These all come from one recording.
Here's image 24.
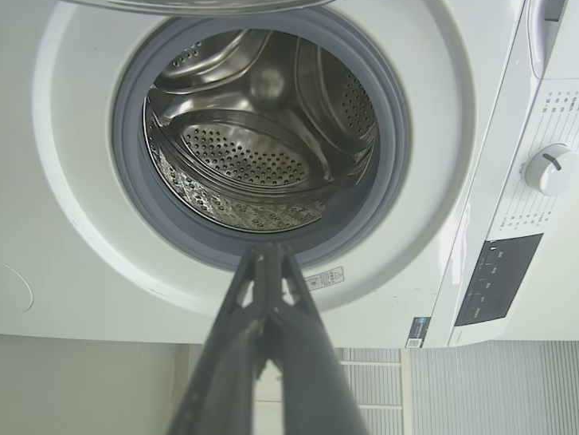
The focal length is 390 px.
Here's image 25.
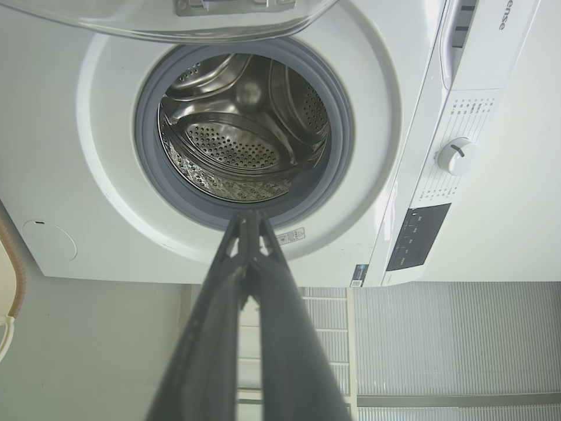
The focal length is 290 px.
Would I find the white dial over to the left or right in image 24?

Right.

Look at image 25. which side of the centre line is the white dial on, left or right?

Right.

